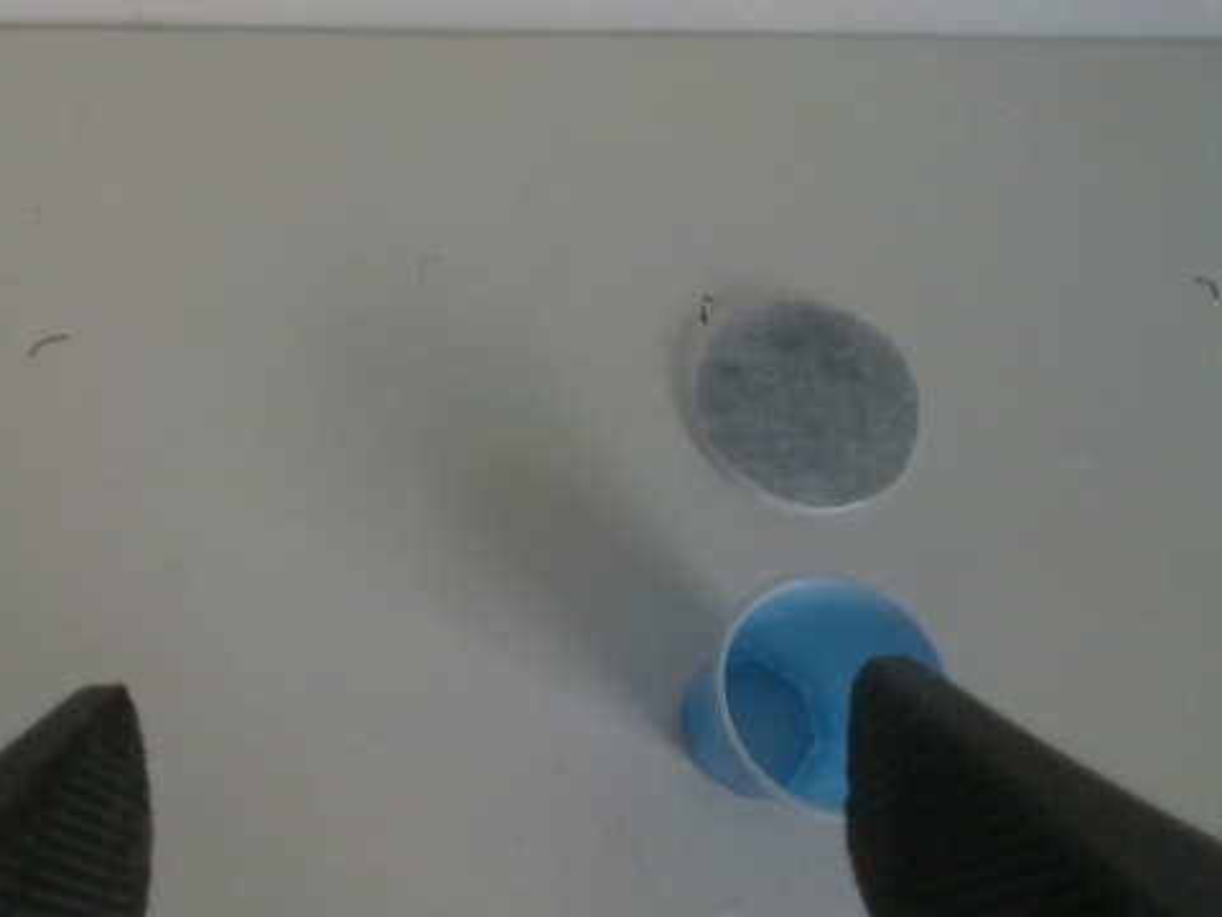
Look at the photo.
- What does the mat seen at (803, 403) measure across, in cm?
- 8.9 centimetres.
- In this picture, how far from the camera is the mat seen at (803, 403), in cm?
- 45.8 centimetres.
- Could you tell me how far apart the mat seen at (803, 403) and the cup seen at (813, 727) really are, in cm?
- 12.9 centimetres.
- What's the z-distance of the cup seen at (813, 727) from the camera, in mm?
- 403 millimetres.
